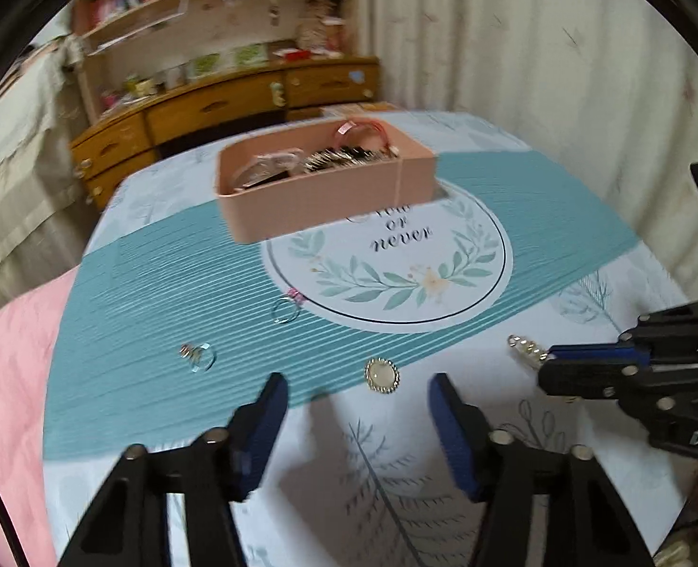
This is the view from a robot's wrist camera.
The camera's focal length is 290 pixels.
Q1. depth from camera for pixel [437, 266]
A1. about 20.1 centimetres

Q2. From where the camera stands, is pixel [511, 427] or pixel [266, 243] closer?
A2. pixel [511, 427]

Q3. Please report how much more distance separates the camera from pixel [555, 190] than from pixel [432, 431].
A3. about 16.7 centimetres

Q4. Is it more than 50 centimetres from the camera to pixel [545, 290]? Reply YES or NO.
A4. NO

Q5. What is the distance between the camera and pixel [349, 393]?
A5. about 14.3 centimetres

